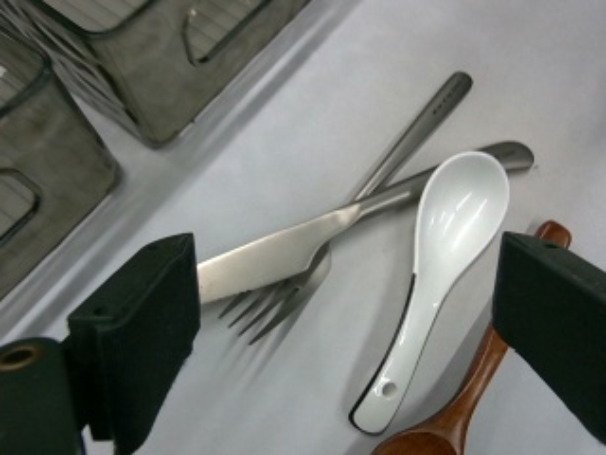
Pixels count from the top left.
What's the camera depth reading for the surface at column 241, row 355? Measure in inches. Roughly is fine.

7 inches

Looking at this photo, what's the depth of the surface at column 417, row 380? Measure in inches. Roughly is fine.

7 inches

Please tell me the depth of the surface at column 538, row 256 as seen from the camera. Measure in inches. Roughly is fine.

3 inches

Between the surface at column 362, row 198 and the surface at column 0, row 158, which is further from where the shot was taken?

the surface at column 362, row 198

